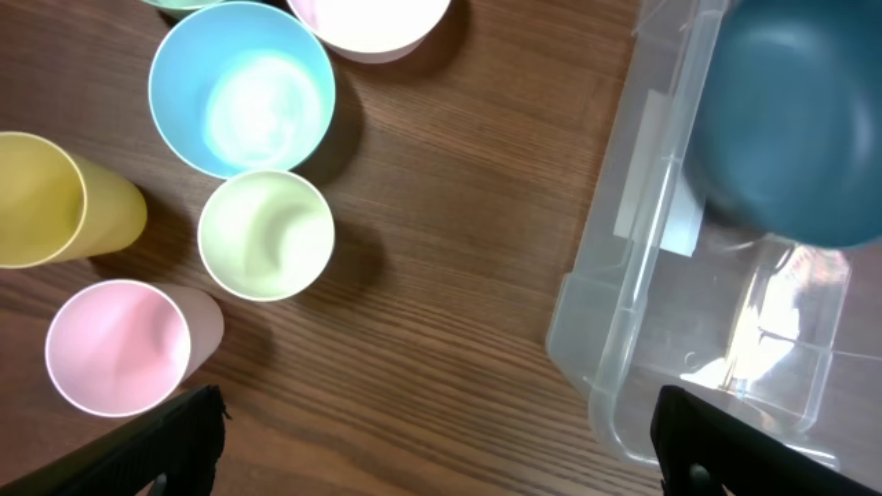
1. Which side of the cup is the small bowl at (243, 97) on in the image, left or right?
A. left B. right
B
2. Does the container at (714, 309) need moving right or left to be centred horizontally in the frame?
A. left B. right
A
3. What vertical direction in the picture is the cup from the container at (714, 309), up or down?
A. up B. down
A
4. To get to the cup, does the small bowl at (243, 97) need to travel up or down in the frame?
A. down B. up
A
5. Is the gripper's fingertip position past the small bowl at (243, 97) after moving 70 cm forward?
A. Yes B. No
A
